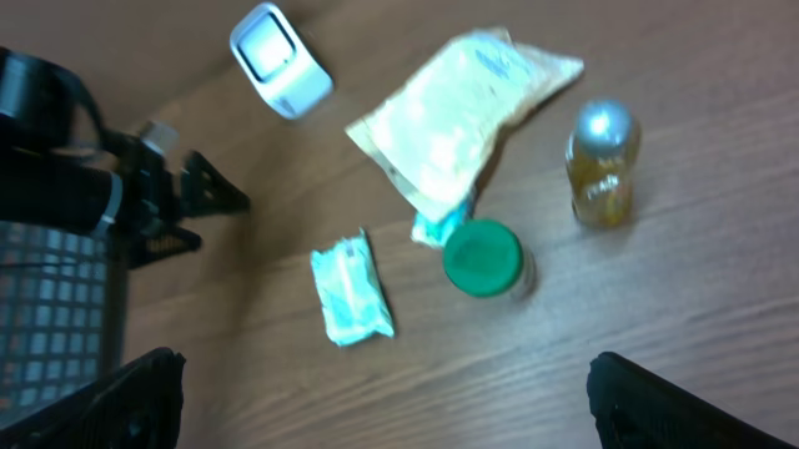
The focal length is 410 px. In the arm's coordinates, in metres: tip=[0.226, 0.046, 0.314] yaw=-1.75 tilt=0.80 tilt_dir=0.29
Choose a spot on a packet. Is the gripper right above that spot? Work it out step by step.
Packet: pixel (490, 76)
Spot straight below the gripper: (542, 343)
Error right in the picture ≈ -0.025 m
Error up in the picture ≈ 0.268 m
Picture right, in the arm's axes = (cos(yaw), sin(yaw)) = (cos(-1.75), sin(-1.75)) = (-0.178, -0.984)
Picture up, in the arm's axes = (-sin(yaw), cos(yaw)) = (0.984, -0.178)
Move = error right × picture right + error up × picture up = -0.025 × (-0.178, -0.984) + 0.268 × (0.984, -0.178) = (0.268, -0.023) m
Target = tip + move = (0.226, 0.046) + (0.268, -0.023) = (0.494, 0.023) m
Length of the move = √(0.268² + (-0.023)²) = 0.269 m
Lined up (within 0.02 m)? 0.269 ≥ 0.02, so no
